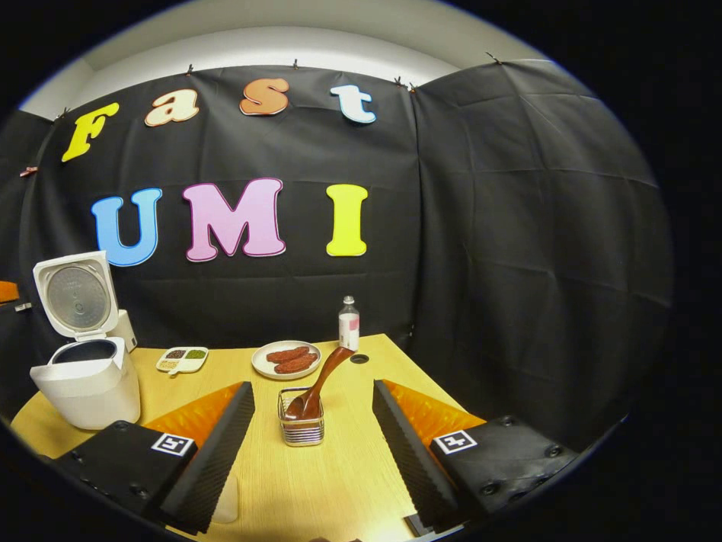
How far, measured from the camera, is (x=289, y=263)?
2.808 ft

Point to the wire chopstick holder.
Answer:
[301, 428]

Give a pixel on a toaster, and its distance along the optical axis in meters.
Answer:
[127,329], 0.517 meters

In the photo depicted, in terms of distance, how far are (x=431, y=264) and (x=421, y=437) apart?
3.405 ft

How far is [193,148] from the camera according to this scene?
0.617 m

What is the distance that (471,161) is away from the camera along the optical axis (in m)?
0.811

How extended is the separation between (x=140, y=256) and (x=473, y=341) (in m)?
1.320

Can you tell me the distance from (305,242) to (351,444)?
2.434 ft

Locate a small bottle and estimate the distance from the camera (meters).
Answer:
[348,323], 0.699 meters

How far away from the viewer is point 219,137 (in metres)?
0.655

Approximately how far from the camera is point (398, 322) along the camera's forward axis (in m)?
1.115

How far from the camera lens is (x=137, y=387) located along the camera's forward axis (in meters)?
0.314

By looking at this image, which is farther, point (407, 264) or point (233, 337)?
point (407, 264)

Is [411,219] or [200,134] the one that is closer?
[200,134]

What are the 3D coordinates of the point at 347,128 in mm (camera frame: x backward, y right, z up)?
(-870, -20, 682)

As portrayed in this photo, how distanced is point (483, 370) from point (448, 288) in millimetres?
420

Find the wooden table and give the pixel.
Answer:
(342, 477)

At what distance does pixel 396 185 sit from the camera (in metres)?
1.008

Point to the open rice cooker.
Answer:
(87, 382)

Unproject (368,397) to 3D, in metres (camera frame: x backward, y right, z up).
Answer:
(-0.495, 0.031, -0.327)

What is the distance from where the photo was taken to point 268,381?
53.0cm

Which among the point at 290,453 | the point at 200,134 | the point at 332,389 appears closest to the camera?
the point at 290,453

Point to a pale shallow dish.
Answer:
(228,501)
